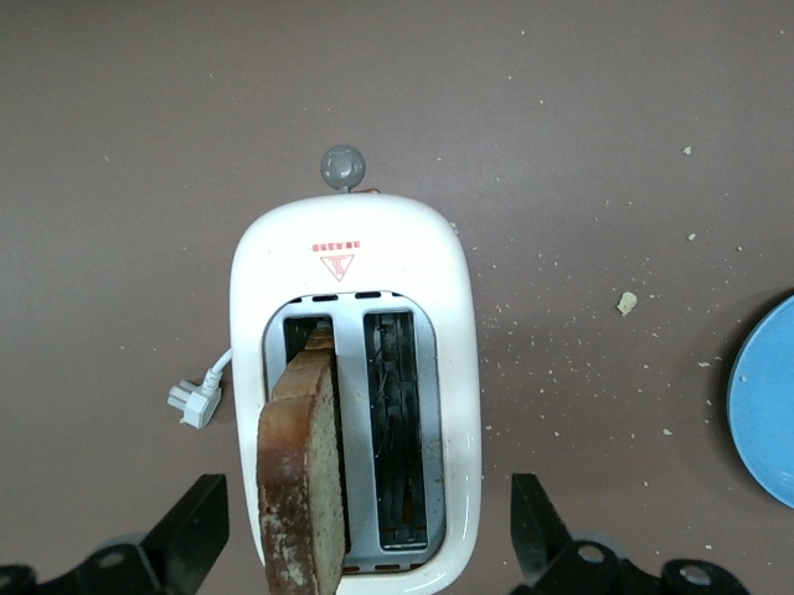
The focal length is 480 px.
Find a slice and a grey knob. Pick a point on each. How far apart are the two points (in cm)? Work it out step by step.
Slice: at (299, 477), depth ≈ 17.6 cm
Grey knob: at (343, 166), depth ≈ 25.4 cm
Offset across the image ≈ 13.7 cm
Depth offset = 25.4 − 17.6 = 7.8 cm
Distance = √(offset across the image² + depth offset²) = √(13.7² + 7.8²) = 15.8 cm
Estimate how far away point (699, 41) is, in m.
0.378
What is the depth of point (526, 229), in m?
0.395
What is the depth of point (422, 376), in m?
0.247
